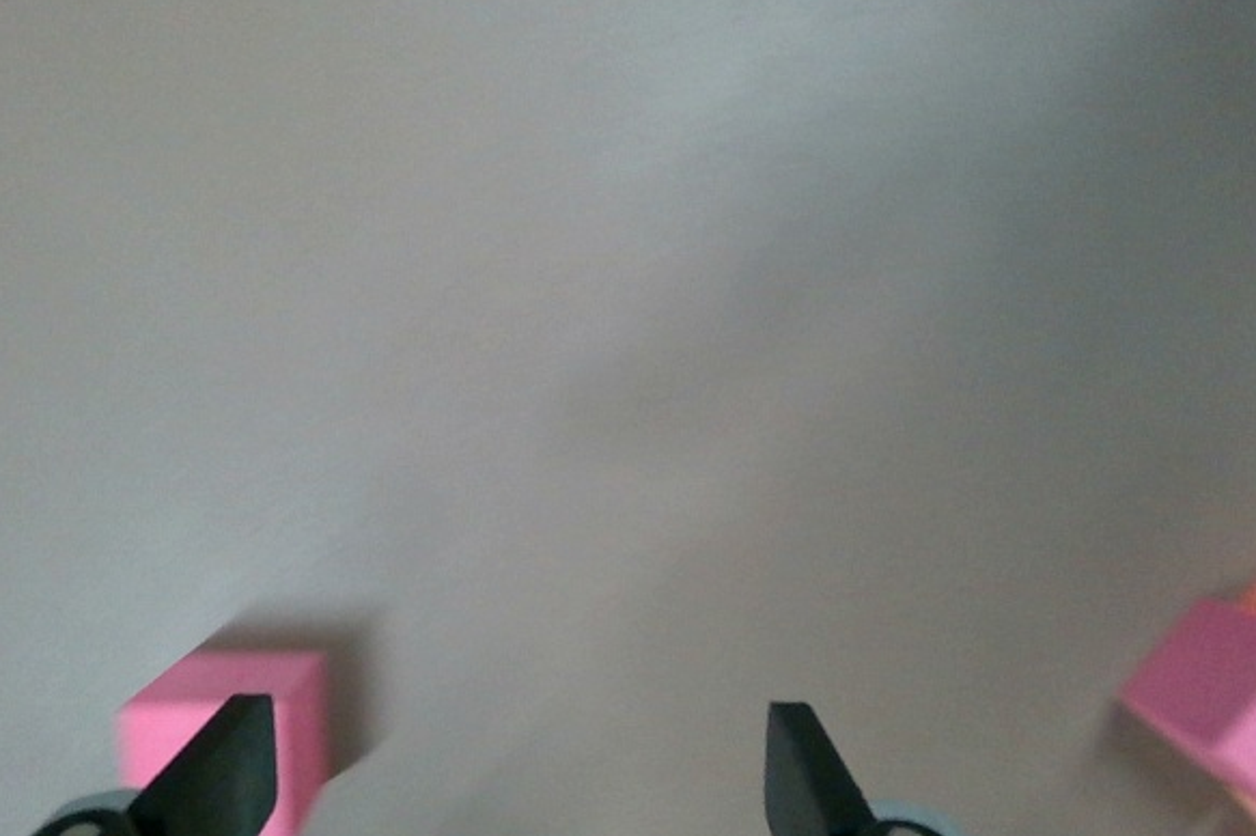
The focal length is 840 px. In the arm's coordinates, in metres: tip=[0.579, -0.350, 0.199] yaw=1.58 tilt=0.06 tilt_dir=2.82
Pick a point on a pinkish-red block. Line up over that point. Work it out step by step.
Pinkish-red block: at (169, 712)
Spot straight below the gripper: (545, 554)
Error right in the picture ≈ -0.141 m
Error up in the picture ≈ -0.047 m
Picture right, in the arm's axes = (cos(yaw), sin(yaw)) = (cos(1.58), sin(1.58)) = (-0.009, 1.000)
Picture up, in the arm's axes = (-sin(yaw), cos(yaw)) = (-1.000, -0.009)
Move = error right * picture right + error up * picture up = -0.141 * (-0.009, 1.000) + (-0.047) * (-1.000, -0.009) = (0.048, -0.141) m
Target = tip + move = (0.579, -0.350) + (0.048, -0.141) = (0.627, -0.491) m
Length of the move = sqrt(0.048^2 + (-0.141)^2) = 0.149 m
Lined up before the move (within 0.02 m)? 0.149 >= 0.02, so no
